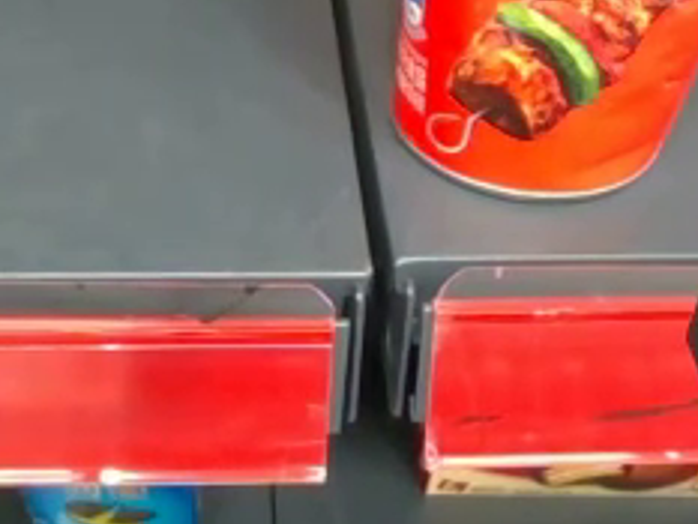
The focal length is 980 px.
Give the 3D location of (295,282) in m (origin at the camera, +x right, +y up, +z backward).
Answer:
(-0.012, -0.005, -0.207)

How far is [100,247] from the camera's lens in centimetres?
20.9

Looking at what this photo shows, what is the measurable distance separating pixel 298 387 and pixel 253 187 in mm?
48

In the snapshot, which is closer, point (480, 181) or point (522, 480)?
point (480, 181)

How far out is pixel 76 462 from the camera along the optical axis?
21.0 cm

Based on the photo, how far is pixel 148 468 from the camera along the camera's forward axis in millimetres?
213

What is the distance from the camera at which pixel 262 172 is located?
0.747 ft

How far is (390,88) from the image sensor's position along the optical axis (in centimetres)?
25.1

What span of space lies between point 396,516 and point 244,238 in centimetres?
41.9

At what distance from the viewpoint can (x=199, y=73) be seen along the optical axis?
0.817 ft

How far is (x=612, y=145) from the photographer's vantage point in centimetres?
22.0

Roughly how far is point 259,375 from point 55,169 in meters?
0.07

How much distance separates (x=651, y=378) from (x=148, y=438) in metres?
0.11

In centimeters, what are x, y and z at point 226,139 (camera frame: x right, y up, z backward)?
(-3.0, 2.9, -23.4)

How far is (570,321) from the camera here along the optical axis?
8.29 inches

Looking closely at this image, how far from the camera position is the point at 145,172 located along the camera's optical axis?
0.737 feet

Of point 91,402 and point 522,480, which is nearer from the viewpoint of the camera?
point 91,402

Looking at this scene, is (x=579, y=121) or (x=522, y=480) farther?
(x=522, y=480)

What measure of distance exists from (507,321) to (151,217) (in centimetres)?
8.1

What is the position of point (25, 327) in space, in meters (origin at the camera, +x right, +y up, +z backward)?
(-0.067, -0.014, -0.197)

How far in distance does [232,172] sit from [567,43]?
7.8cm
